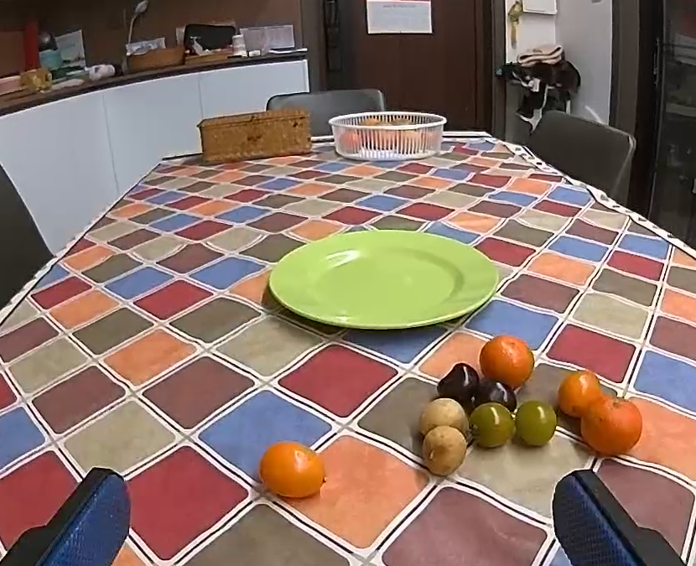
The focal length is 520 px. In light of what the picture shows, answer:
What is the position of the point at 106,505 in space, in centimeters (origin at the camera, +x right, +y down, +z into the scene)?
(-5.1, 4.6, 9.2)

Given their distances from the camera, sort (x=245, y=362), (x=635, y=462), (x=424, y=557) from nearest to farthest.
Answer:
(x=424, y=557) < (x=635, y=462) < (x=245, y=362)

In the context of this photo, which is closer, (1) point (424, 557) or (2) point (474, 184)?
(1) point (424, 557)

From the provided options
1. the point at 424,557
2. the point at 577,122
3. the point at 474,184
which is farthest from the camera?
the point at 577,122

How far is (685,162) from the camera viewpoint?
5.444 feet

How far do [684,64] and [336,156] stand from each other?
1.495m

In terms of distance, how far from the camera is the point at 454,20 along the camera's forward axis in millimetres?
2425

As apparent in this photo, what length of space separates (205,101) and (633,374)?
2.078m

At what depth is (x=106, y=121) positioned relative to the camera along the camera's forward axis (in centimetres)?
198.2

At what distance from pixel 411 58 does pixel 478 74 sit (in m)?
0.369

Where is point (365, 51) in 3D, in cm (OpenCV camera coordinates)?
(9.0, -119.0, 246.2)

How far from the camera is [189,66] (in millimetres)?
2009

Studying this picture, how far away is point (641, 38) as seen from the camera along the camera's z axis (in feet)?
5.553

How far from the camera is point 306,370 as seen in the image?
15.42 inches

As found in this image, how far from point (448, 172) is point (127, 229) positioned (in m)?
0.580

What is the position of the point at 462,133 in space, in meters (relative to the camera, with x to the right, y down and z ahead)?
(0.318, -0.420, 1.378)

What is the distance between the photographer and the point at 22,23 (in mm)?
1854

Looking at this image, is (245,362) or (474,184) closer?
(245,362)

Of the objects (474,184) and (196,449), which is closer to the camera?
(196,449)

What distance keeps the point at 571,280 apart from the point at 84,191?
5.830 ft

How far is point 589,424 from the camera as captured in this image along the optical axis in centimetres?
28.8

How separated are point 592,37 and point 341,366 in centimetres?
224.3

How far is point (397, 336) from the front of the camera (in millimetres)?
427
